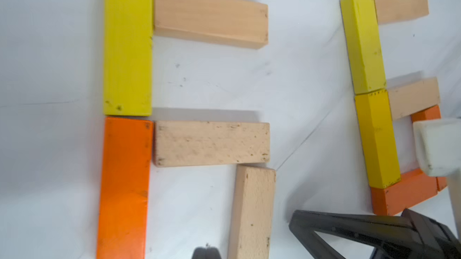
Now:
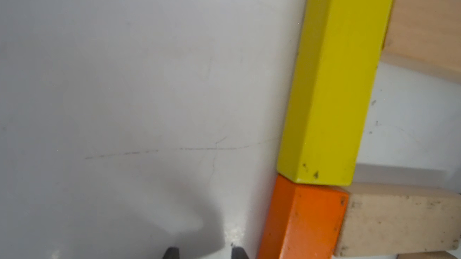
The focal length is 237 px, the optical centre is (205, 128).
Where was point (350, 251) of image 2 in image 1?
[167, 162]
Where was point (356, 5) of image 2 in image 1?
[122, 2]
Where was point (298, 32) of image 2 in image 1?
[101, 24]
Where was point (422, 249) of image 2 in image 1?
[235, 162]
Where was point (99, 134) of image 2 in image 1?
out of view
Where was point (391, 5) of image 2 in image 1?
[153, 0]
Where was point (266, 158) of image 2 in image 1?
[95, 106]
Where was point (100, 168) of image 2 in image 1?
out of view
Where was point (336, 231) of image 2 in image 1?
[149, 148]
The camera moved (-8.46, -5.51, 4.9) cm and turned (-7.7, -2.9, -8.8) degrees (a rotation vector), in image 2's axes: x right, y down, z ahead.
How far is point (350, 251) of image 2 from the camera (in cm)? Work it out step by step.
Match in image 1: (167, 162)
Lens distortion: small, but non-square pixels can throw off triangulation
Estimated depth ≈ 10.7 cm
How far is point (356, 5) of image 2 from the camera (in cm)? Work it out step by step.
Match in image 1: (122, 2)
Lens distortion: small, but non-square pixels can throw off triangulation
Estimated depth ≈ 8.5 cm
